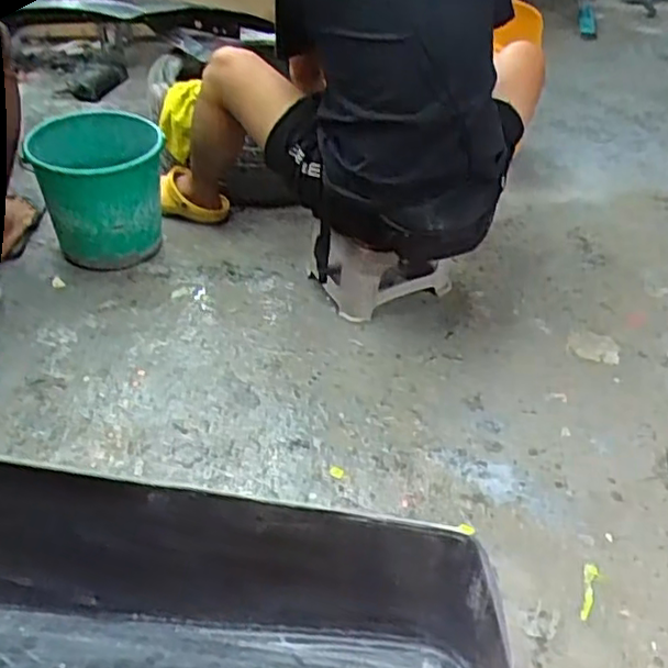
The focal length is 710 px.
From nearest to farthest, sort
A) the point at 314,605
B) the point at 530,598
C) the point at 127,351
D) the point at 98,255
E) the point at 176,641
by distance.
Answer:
the point at 176,641
the point at 314,605
the point at 530,598
the point at 127,351
the point at 98,255

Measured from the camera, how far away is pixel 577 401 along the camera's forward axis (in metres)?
1.365

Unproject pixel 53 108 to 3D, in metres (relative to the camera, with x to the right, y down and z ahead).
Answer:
(-0.889, -0.715, 2.239)

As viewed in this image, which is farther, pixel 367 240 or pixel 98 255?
pixel 98 255

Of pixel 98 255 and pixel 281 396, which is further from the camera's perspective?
pixel 98 255

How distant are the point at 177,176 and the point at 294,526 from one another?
1593 mm

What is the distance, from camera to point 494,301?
5.196ft

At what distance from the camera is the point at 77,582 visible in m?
0.193

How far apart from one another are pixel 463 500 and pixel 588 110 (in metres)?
1.650

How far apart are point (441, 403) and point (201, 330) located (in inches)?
20.15

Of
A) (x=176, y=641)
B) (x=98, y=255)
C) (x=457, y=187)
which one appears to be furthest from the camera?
(x=98, y=255)

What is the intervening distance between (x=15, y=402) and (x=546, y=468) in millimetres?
969

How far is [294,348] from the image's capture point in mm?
1441

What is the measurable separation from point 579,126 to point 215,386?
1.524m

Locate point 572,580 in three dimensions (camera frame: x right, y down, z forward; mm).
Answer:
(370, 382, 1094)

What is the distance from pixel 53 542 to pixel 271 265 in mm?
1469

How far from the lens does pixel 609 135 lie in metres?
2.187

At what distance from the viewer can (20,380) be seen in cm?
134.0

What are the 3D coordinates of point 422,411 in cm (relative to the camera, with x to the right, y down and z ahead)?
(16.7, 14.6, 133.3)

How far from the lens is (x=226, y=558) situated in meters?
0.221

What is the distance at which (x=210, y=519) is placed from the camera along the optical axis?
0.217m

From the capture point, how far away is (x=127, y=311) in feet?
4.906

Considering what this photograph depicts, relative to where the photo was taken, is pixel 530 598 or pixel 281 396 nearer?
pixel 530 598
